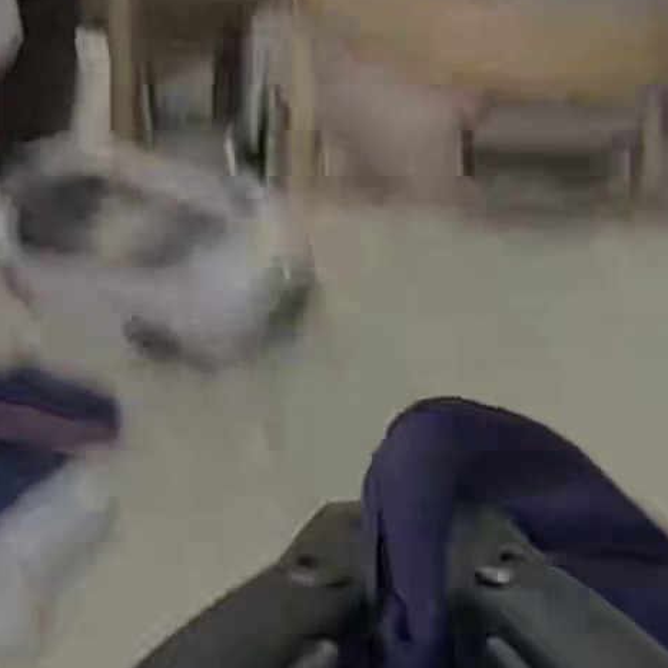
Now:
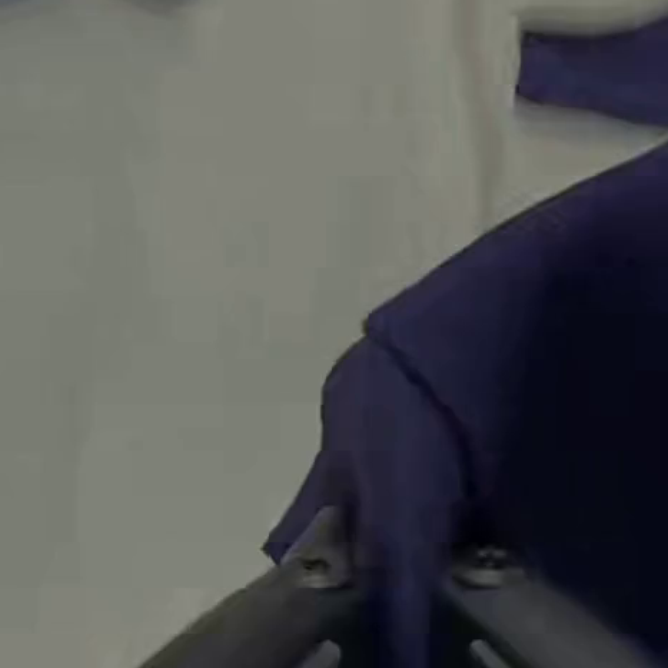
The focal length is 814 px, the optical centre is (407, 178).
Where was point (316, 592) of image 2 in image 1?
on the gripper
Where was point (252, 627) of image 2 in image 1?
on the gripper
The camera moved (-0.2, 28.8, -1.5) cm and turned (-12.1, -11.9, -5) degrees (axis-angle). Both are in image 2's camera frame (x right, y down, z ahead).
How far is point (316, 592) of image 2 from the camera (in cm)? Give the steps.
In image 1: it moves with the camera, so can't triangulate
Estimated depth ≈ 8.6 cm
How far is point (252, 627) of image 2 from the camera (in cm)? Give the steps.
In image 1: it moves with the camera, so can't triangulate
Estimated depth ≈ 7.9 cm
